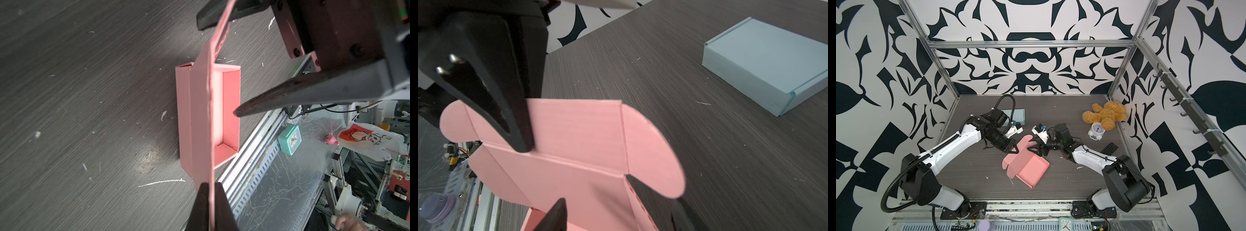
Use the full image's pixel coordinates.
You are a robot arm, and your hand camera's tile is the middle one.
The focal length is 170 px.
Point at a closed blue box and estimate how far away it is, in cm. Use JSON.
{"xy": [777, 66], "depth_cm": 23.7}
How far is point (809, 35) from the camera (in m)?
0.304
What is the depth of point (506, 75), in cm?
9.4
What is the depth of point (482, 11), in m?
0.082
